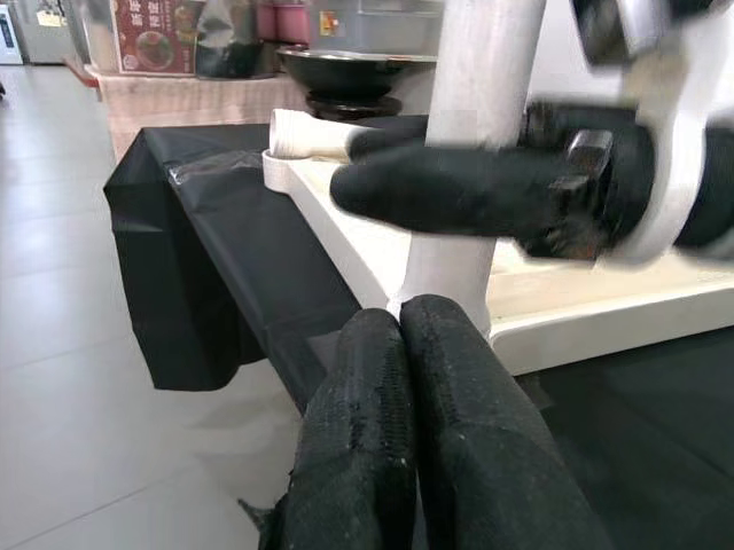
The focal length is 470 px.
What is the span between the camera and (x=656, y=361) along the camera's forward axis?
28.8cm

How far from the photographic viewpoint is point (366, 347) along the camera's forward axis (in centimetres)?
7.6

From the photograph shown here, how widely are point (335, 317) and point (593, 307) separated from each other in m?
0.15

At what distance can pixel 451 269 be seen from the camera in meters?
0.19

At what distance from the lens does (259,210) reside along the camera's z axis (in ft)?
1.45

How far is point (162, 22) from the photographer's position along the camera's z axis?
3.410 ft

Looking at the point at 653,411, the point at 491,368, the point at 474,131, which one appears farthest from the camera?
the point at 653,411

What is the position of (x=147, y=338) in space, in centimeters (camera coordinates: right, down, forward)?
(-39.0, 11.2, 78.4)

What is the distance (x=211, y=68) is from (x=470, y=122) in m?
1.14

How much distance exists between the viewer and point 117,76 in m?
1.03

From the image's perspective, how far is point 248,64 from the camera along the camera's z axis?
3.884 feet

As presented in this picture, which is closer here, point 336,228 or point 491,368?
point 491,368

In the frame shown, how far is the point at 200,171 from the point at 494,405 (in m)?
0.50

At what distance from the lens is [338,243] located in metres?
0.34

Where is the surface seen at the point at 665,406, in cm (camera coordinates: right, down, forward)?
(16.1, 7.4, 25.7)

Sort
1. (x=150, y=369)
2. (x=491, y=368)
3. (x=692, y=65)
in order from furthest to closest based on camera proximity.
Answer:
1. (x=150, y=369)
2. (x=692, y=65)
3. (x=491, y=368)

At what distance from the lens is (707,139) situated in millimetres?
139

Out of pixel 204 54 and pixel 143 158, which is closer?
pixel 143 158

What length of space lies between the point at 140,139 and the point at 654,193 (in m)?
0.65

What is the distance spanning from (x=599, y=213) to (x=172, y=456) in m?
0.95

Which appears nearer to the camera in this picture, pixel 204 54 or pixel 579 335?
pixel 579 335

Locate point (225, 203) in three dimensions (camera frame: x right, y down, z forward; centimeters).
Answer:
(-14.6, -6.7, 44.7)

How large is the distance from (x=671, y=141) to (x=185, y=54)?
3.927ft
